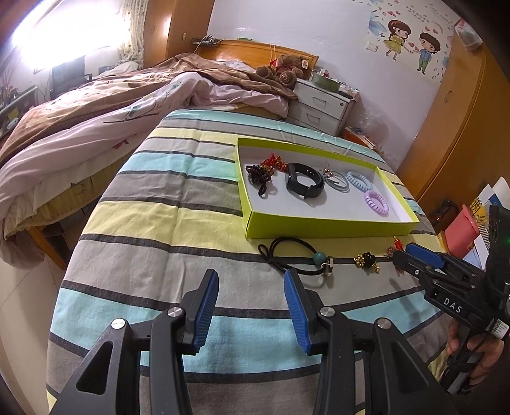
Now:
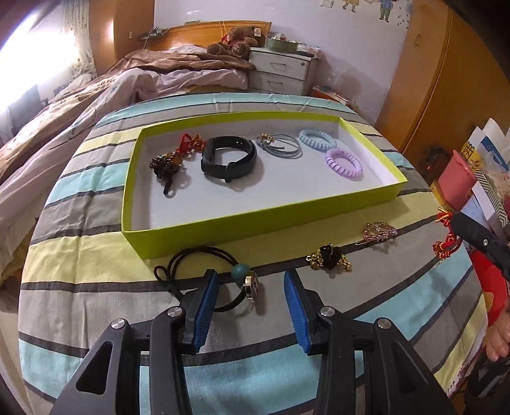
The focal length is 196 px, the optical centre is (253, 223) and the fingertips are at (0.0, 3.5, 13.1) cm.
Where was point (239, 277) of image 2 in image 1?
[319, 260]
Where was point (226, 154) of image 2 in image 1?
[300, 178]
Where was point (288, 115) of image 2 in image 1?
[341, 157]
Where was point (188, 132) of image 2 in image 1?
[273, 152]
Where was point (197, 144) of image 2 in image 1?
[279, 163]
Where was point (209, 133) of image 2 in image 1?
[286, 157]
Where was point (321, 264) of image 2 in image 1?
[362, 264]
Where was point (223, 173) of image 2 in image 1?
[305, 191]
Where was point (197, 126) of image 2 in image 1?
[279, 149]
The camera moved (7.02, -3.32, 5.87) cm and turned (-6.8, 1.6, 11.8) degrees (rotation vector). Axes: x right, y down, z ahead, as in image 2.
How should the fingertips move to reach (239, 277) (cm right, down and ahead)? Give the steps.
In image 1: (319, 260)
Lens distortion: small
With the camera's turn undone = (319, 260) rotated by (6.8, -1.6, -11.8) degrees = (316, 223)
Shift in x = 316 - 239 = 77 px
Pixels from centre = 316 - 253 = 63 px
Depth = (focal length * move right - pixels from centre * move ahead) / shift = (196 * 7.02 - 63 * 5.87) / 77 = (1375.92 - 369.81) / 77 = 1006.11 / 77 = 13.1 cm
Right of the camera = (x - centre x) * depth / focal length = (239 - 253) * 13.1 / 196 = -0.9 cm
Down from the camera = (y - centre y) * depth / focal length = (277 - 223) * 13.1 / 196 = 3.6 cm
From the fingertips = (right, down, depth) - fingertips = (-0.9, 3.6, 13.1) - (0.0, 3.5, 13.1) = (-0.9, 0.1, 0.0) cm
Would closing now pinch that exact spot? yes
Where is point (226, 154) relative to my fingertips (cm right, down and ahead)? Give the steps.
In image 1: (300, 178)
Lens distortion: small
With the camera's turn undone = (300, 178) rotated by (6.8, -1.6, -11.8) degrees = (283, 145)
Shift in x = 283 - 226 = 57 px
Pixels from centre = 283 - 253 = 30 px
Depth = (focal length * move right - pixels from centre * move ahead) / shift = (196 * 7.02 - 30 * 5.87) / 57 = (1375.92 - 176.1) / 57 = 1199.82 / 57 = 21.0 cm
Right of the camera: about -3.0 cm
Down from the camera: about -7.7 cm
From the fingertips = (right, down, depth) - fingertips = (-3.0, -7.7, 21.0) - (0.0, 3.5, 13.1) = (-3.0, -11.2, 7.9) cm
Would closing now pinch that exact spot? no
